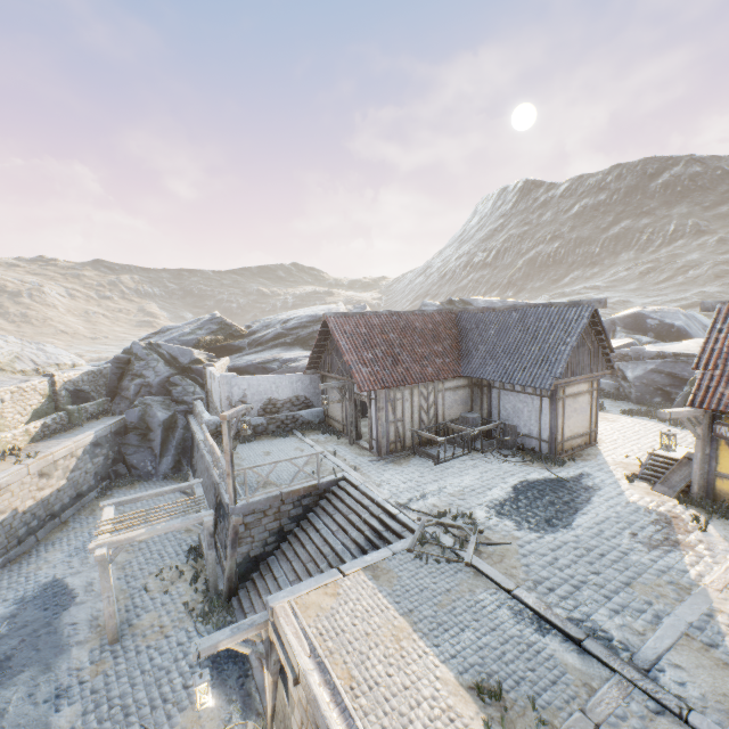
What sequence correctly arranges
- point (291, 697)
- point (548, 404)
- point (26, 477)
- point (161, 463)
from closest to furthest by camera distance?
point (291, 697)
point (548, 404)
point (26, 477)
point (161, 463)

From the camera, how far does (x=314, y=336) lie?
32938mm

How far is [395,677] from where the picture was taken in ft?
19.5

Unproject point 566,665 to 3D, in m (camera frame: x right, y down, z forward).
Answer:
(3.34, 4.98, 6.02)

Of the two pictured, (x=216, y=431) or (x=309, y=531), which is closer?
(x=309, y=531)

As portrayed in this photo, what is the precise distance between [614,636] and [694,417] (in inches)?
276

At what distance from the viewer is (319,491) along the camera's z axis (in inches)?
519

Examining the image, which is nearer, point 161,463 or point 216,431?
point 216,431

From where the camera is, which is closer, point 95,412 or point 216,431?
point 216,431

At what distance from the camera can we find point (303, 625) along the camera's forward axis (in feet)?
22.8

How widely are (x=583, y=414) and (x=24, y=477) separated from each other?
927 inches

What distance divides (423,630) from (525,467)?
334 inches

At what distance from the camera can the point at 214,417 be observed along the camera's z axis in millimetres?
17938

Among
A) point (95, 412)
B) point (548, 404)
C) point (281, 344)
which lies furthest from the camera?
point (281, 344)

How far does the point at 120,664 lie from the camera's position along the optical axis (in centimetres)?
991

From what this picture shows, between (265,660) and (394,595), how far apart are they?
302cm

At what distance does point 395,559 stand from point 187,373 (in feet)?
71.5

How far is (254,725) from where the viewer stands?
757cm

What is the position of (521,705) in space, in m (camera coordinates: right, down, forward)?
(2.34, 5.09, 5.44)

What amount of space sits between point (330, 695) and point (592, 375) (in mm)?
14431

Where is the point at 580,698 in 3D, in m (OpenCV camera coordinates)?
(3.26, 5.04, 5.50)

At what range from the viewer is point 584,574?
8.02 metres

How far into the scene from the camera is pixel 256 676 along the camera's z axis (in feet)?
30.4
